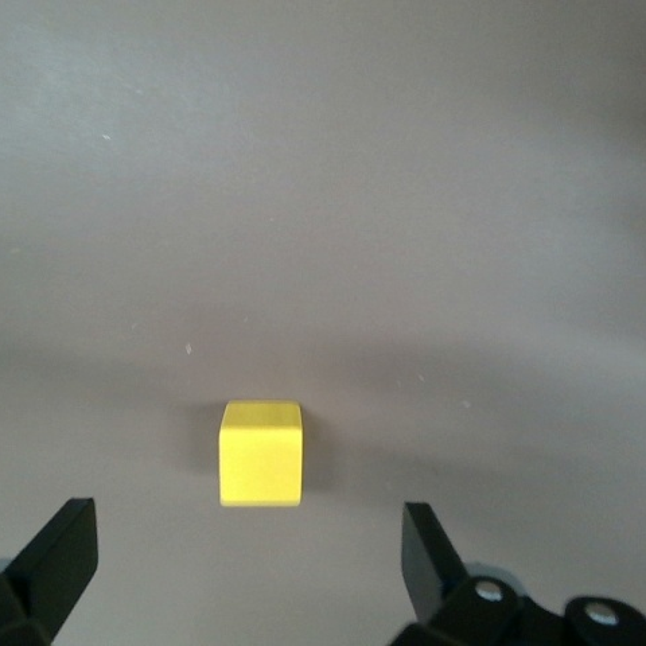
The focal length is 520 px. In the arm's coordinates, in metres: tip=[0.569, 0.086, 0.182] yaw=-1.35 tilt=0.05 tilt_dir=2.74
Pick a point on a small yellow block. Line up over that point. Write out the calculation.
Small yellow block: pixel (260, 431)
Spot straight below the gripper: (278, 369)
Gap right in the image ≈ -0.010 m
Gap up in the image ≈ -0.026 m
Image right, in the arm's axes = (cos(yaw), sin(yaw)) = (cos(-1.35), sin(-1.35)) = (0.219, -0.976)
Image up, in the arm's axes = (-sin(yaw), cos(yaw)) = (0.976, 0.219)
Move = gap right × image right + gap up × image up = -0.010 × (0.219, -0.976) + (-0.026) × (0.976, 0.219) = (-0.028, 0.004) m
Goal = tip + move = (0.569, 0.086) + (-0.028, 0.004) = (0.541, 0.090) m
Distance to move = √((-0.028)² + 0.004²) = 0.028 m
Already lined up (within 0.02 m)? 0.028 ≥ 0.02, so no
